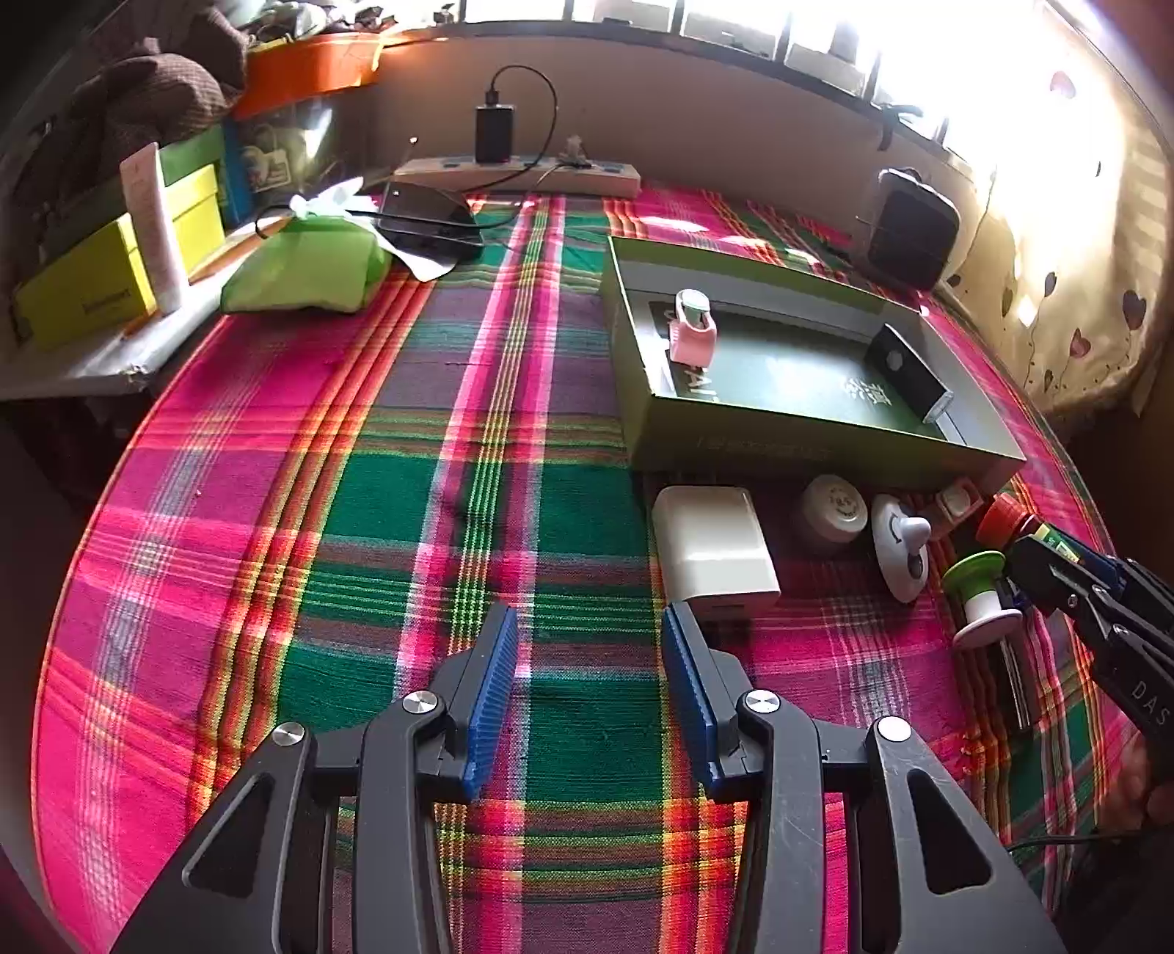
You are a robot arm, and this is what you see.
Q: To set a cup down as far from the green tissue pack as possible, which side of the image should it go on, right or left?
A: right
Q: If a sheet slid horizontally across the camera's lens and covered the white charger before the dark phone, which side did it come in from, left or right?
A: right
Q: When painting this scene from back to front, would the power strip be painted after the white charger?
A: no
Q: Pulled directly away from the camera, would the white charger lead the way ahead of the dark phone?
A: no
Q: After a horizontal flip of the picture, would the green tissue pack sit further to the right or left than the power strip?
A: right
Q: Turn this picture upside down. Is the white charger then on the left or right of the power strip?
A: left
